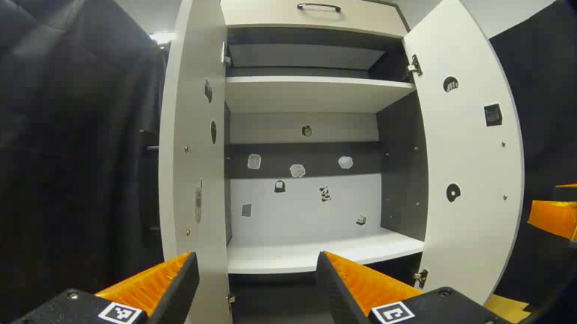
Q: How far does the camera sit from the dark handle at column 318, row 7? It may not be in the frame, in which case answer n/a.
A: 51.1 cm.
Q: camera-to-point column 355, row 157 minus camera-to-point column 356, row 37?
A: 19.5 cm.
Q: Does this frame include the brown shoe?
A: No.
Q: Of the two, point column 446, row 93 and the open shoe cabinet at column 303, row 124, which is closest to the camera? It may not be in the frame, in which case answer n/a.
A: Point column 446, row 93.
